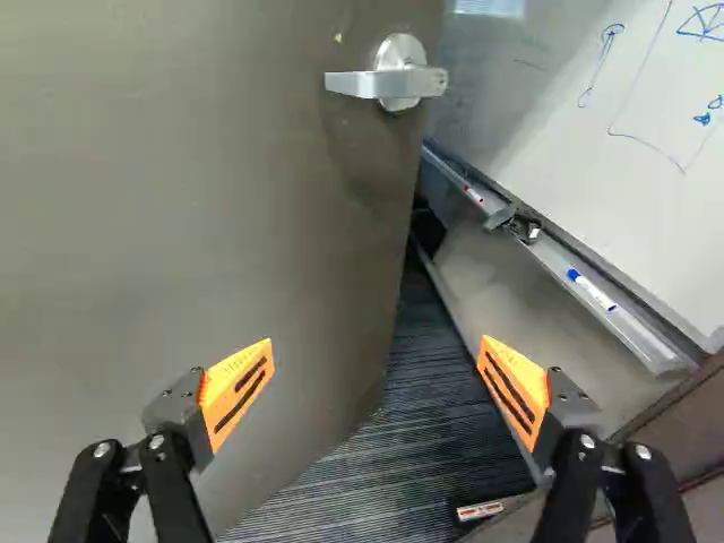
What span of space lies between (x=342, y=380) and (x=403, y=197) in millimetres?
483

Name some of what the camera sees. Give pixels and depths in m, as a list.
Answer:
- whiteboard [567, 102]: 0.615 m

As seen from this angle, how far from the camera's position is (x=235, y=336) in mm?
412

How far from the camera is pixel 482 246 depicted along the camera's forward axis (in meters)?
1.204

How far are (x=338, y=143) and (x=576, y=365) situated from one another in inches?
33.56

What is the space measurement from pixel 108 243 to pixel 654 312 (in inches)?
31.34

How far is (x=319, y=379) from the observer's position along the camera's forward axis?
2.066 feet

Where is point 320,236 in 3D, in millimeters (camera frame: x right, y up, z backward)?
(-79, 71, -418)

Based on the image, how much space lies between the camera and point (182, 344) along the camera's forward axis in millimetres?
361

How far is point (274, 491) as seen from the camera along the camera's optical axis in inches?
31.01

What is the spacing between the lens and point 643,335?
46.1 centimetres

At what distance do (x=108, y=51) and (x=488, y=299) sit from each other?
122.0 centimetres

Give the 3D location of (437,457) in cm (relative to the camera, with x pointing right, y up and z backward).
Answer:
(22.0, -58.9, -90.3)

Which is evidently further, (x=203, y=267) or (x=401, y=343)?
(x=401, y=343)

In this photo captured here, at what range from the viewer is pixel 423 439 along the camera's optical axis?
943 millimetres

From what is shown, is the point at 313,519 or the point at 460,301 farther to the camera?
the point at 460,301

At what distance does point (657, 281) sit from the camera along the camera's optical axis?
1.563 feet
